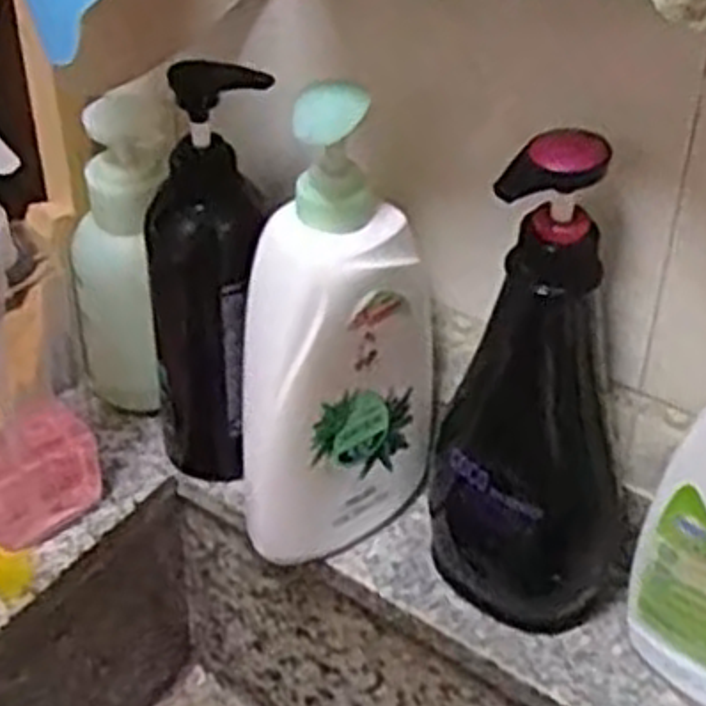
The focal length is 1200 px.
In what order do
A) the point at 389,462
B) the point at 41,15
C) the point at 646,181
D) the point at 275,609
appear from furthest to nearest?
the point at 275,609 > the point at 389,462 > the point at 646,181 > the point at 41,15

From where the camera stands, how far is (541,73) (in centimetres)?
54.9

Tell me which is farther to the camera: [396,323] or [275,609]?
[275,609]

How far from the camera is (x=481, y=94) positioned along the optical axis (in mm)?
570

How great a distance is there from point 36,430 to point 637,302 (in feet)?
1.160

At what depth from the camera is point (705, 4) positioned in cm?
36.8

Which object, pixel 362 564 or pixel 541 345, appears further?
pixel 362 564

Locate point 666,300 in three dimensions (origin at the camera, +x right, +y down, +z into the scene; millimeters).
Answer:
(146, -25, 566)

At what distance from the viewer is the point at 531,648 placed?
2.125 feet

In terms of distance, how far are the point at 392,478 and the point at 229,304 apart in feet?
0.457

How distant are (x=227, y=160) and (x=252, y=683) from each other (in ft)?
1.297

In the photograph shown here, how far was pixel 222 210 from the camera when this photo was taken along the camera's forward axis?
631 mm

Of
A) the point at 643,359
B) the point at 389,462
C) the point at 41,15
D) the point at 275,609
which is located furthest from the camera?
the point at 275,609

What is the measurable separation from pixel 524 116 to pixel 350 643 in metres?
0.346

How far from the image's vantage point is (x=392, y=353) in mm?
627

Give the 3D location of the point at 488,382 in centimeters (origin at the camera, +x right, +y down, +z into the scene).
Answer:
(6.8, 1.4, 61.0)

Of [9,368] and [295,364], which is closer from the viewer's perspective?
[295,364]

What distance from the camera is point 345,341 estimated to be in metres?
0.589

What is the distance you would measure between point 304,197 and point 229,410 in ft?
0.566

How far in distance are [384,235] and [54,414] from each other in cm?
25.0

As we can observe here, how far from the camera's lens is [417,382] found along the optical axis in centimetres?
66.2

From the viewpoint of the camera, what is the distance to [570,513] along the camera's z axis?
0.653 metres

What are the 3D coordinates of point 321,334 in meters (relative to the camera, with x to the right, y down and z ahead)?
(-0.015, -0.009, 0.574)
